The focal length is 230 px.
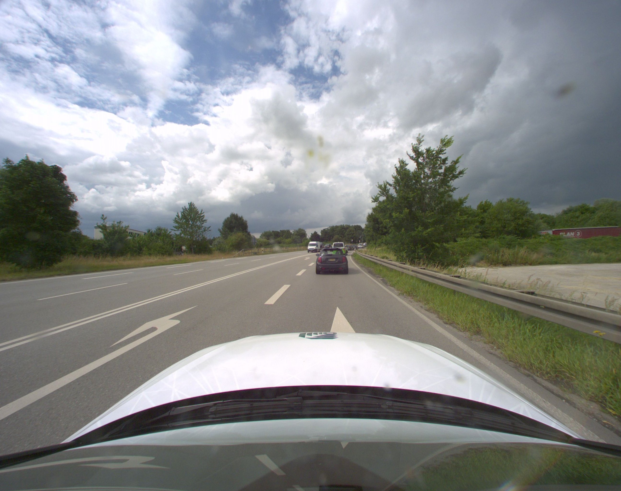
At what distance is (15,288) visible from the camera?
9422 mm

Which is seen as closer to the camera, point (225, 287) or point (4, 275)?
point (225, 287)

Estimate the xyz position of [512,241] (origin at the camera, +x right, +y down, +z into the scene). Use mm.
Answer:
(28401, -427, 33445)

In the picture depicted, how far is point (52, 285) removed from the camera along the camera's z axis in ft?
32.9

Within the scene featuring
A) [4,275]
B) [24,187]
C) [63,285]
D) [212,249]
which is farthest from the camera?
[212,249]

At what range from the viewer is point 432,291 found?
19.7 feet

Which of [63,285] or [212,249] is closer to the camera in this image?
[63,285]

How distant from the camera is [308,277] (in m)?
11.3

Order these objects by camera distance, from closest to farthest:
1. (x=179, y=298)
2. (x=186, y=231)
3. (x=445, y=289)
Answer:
(x=445, y=289) < (x=179, y=298) < (x=186, y=231)

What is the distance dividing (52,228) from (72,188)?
3552 mm

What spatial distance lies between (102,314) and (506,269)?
34330 mm

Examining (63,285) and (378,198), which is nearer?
(63,285)

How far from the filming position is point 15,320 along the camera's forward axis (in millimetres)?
5030

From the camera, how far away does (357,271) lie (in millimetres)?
13168

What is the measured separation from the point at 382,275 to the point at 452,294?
5.22m

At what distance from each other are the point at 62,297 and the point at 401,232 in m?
15.0

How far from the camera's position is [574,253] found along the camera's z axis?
31.0 m

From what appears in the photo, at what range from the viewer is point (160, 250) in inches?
1369

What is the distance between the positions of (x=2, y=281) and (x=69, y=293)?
9.33 metres

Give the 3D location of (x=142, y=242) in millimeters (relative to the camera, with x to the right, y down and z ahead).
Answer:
(-25901, -269, 34977)

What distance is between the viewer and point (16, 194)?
16318mm

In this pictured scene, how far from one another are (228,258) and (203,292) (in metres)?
23.9

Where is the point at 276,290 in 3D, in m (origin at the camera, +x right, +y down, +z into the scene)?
(-1.31, 1.57, 8.01)
